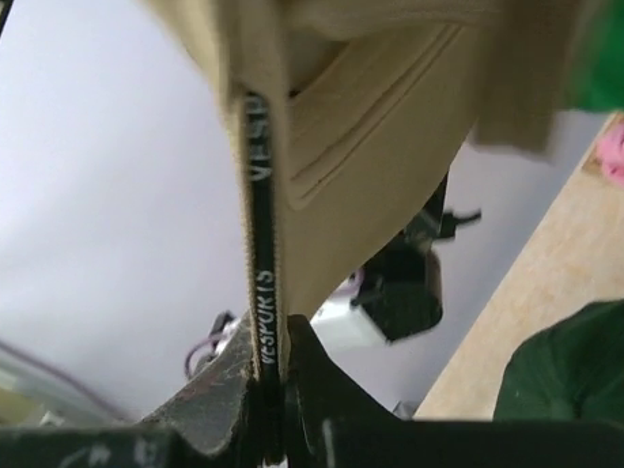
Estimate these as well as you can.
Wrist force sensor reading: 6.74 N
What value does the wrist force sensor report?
The wrist force sensor reports 6.74 N.

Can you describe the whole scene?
A tan fabric item with a black lettered strip along its seam fills the upper middle of the view, with dark gripper fingers below it. Behind it are a pale surface and a black and white object. On the right are a light tan surface, green items and a bit of pink.

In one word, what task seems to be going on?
Grasping

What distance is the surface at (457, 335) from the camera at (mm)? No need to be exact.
1008

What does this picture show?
It shows a close-up of a tan fabric item, which looks like a hat, at the tips of a dark gripper.

